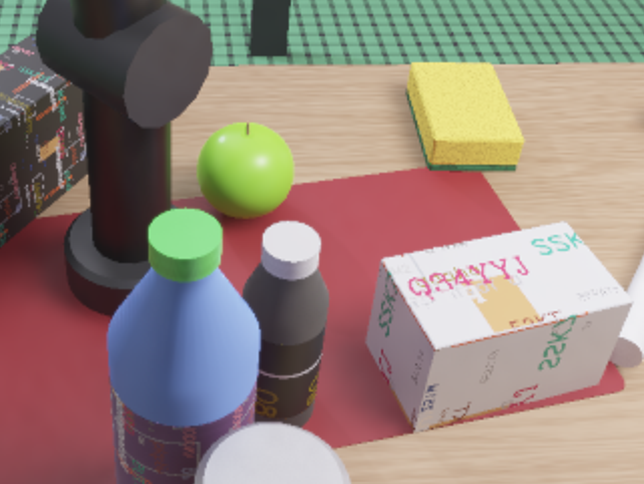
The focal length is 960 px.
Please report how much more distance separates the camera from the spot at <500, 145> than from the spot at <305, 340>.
about 23.3cm
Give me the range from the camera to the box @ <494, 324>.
about 54.7cm
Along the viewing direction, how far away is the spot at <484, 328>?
about 54.4cm
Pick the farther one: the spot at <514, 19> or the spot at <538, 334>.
the spot at <514, 19>
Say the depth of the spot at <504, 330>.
about 54.4cm
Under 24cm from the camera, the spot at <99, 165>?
no
